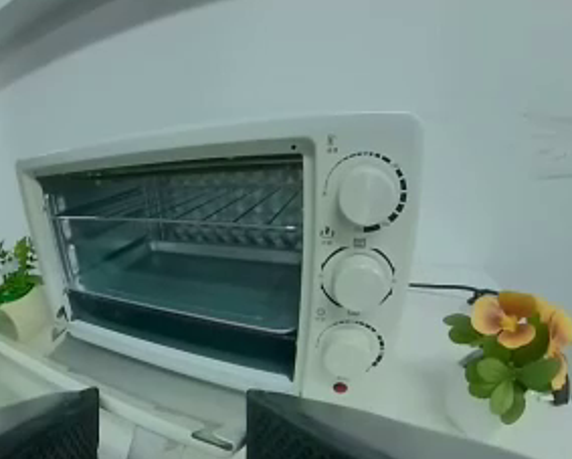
(1) Let me check the distance from the spot at (134,96) to the spot at (459,203). Measure in cm. Roughly is fine. Answer in a sentence.
Solution: A string stretched from the spot at (134,96) to the spot at (459,203) would measure 75 cm.
(2) In this picture, how far from the camera is the spot at (231,304) in cm? Roughly is fine. Answer in a sentence.
Solution: Seen from the camera, the spot at (231,304) lies at a depth of 33 cm.
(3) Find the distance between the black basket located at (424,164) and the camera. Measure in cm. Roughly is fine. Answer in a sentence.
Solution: I don't see the black basket anywhere in the frame.
(4) Distance of the oven located at (215,249) from the lens in cm? Roughly is fine. Answer in a sentence.
Solution: The distance between the lens and the oven located at (215,249) is 49 cm.
